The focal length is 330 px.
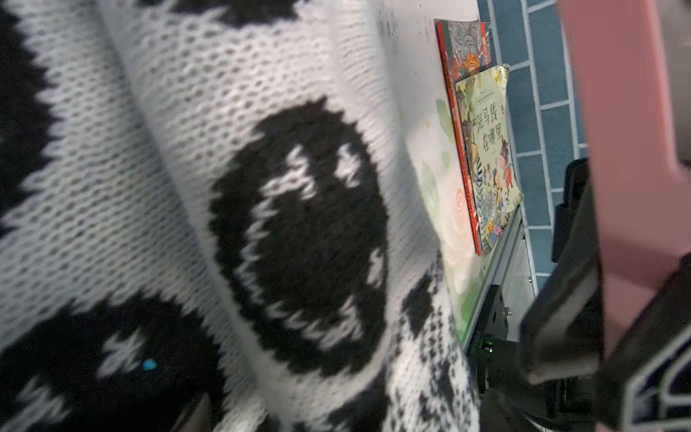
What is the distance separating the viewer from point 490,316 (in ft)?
1.180

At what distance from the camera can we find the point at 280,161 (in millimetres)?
68

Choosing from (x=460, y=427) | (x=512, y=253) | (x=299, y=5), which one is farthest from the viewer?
(x=512, y=253)

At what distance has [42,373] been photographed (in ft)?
0.225

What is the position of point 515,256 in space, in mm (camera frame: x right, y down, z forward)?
(258, 56, 505)

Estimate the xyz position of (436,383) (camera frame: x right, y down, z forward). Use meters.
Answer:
(0.030, 0.051, 0.111)

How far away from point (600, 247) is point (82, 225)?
128 mm

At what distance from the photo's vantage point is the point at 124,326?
0.257 ft

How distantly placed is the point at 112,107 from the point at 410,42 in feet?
0.776

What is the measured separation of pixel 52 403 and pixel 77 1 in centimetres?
7.7

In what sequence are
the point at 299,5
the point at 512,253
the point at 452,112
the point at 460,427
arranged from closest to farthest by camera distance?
the point at 299,5 → the point at 460,427 → the point at 452,112 → the point at 512,253

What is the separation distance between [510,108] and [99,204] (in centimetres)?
54.6

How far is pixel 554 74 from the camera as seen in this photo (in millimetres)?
447

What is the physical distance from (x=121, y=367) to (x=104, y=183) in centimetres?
4.0

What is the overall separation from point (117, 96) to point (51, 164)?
18 mm

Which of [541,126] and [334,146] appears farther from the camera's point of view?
[541,126]

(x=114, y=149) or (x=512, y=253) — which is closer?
(x=114, y=149)

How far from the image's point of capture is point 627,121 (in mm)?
75

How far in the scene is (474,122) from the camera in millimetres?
357

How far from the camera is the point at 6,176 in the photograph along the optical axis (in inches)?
2.41

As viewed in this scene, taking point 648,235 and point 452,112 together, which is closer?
point 648,235

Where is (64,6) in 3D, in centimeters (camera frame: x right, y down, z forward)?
(-5.7, -4.0, 6.5)

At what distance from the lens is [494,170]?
1.356 ft
